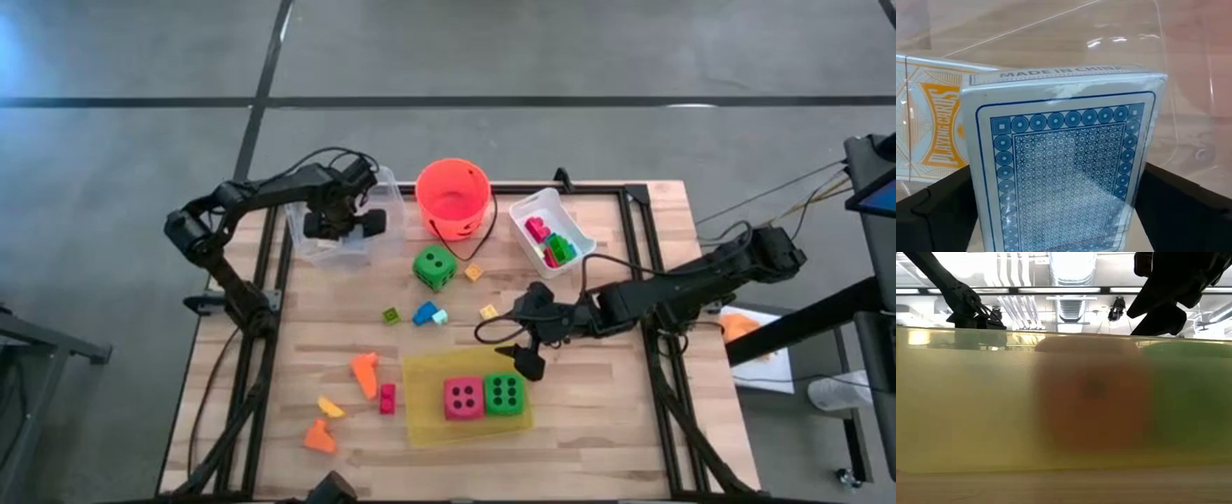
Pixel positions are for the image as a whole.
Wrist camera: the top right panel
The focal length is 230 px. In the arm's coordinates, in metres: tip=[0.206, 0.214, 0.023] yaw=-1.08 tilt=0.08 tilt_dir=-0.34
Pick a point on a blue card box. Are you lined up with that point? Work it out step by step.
Blue card box: at (1061, 161)
Going straight down, the gripper lands at: (1055, 167)
Gap right in the image ≈ -0.002 m
Gap up in the image ≈ 0.017 m
Image right, in the arm's axes = (cos(yaw), sin(yaw)) = (cos(-1.08), sin(-1.08)) = (0.471, -0.882)
Image up, in the arm's axes = (-sin(yaw), cos(yaw)) = (0.882, 0.471)
Move = gap right × image right + gap up × image up = -0.002 × (0.471, -0.882) + 0.017 × (0.882, 0.471) = (0.014, 0.010) m
Goal = tip + move = (0.206, 0.214) + (0.014, 0.010) = (0.220, 0.224) m
Distance to move = √(0.014² + 0.010²) = 0.017 m
Lined up (within 0.02 m)? 0.017 < 0.02, so yes
